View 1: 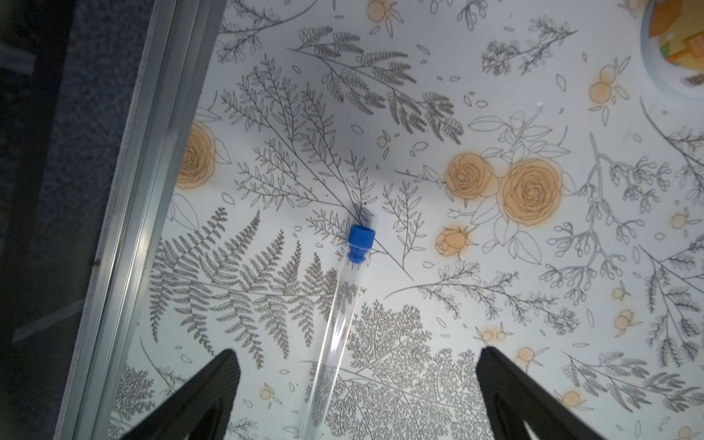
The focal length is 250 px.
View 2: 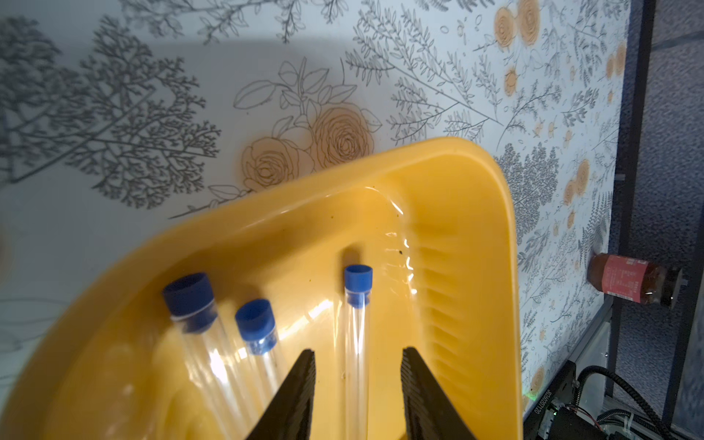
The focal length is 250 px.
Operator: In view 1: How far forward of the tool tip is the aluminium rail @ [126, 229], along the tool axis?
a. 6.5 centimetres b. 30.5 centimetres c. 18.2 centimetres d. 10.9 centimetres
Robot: d. 10.9 centimetres
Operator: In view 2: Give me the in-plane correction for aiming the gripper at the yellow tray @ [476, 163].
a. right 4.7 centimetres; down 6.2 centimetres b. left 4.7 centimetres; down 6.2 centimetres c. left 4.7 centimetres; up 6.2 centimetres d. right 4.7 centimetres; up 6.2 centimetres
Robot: d. right 4.7 centimetres; up 6.2 centimetres
